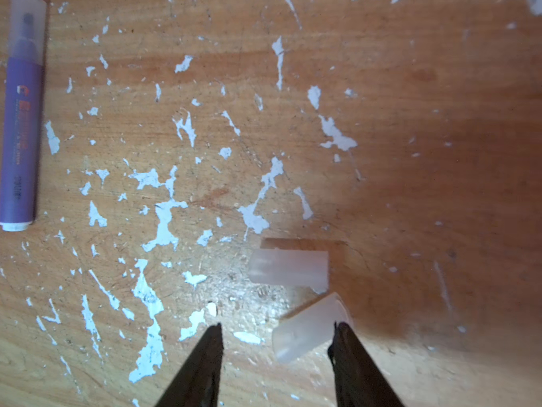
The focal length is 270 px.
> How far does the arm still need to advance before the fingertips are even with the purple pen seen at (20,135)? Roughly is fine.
The purple pen seen at (20,135) is 4 in ahead.
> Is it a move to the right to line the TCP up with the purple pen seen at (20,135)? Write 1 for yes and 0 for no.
0
